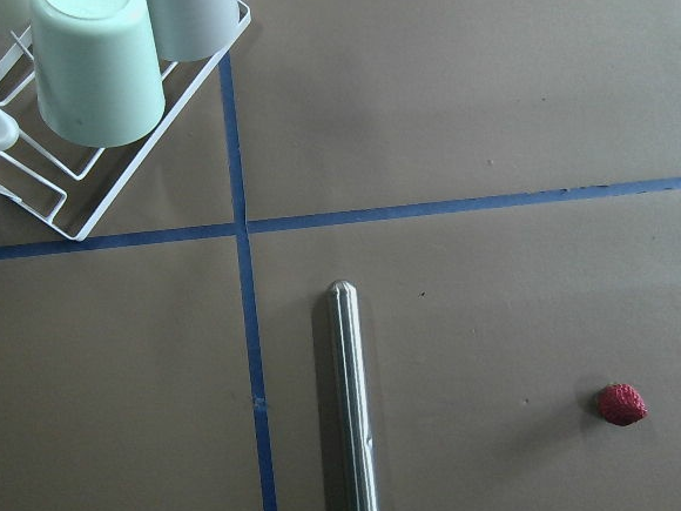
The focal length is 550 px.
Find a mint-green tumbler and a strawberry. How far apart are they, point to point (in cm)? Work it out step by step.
Mint-green tumbler: at (100, 95), depth ≈ 30.4 cm
Strawberry: at (622, 408), depth ≈ 40.2 cm
Gap in the image plane ≈ 40.3 cm
Depth gap = 40.2 − 30.4 = 9.8 cm
Total distance = √(gap in the image plane² + depth gap²) = √(40.3² + 9.8²) = 41.5 cm
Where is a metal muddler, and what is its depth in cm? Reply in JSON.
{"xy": [369, 504], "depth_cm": 39.1}
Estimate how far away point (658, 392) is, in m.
0.431
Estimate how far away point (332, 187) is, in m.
0.432
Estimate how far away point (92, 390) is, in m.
0.404
